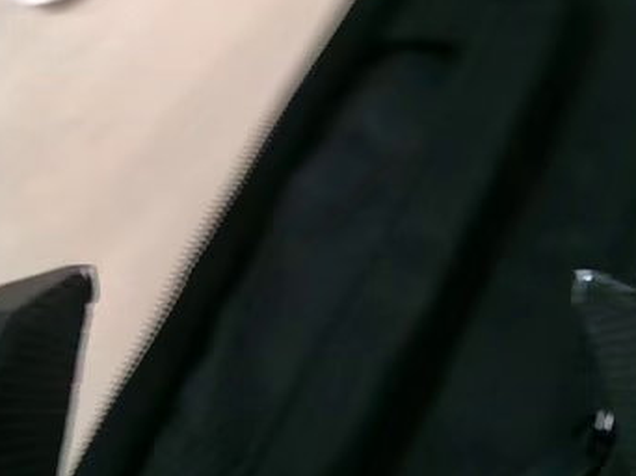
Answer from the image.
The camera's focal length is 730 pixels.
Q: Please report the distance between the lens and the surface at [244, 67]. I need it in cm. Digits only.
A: 28
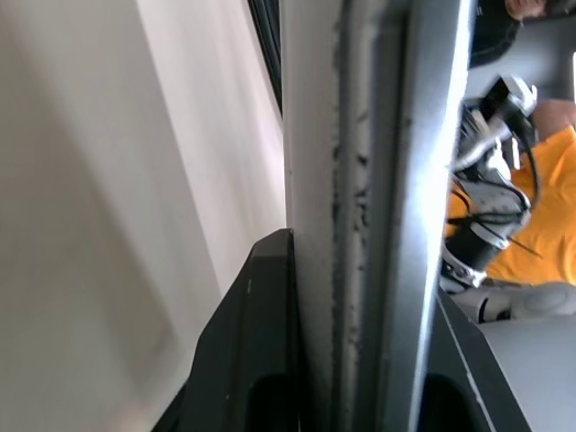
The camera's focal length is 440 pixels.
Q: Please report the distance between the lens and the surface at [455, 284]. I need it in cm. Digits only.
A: 48
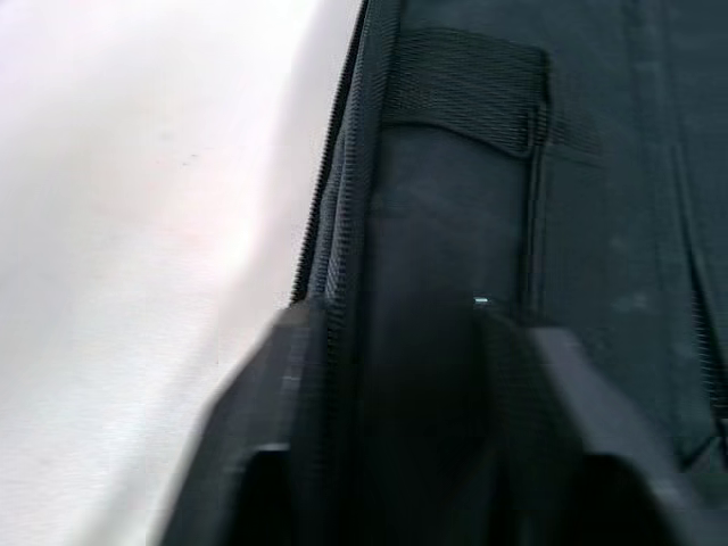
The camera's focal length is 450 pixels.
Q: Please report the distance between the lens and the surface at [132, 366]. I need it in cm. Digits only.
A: 11
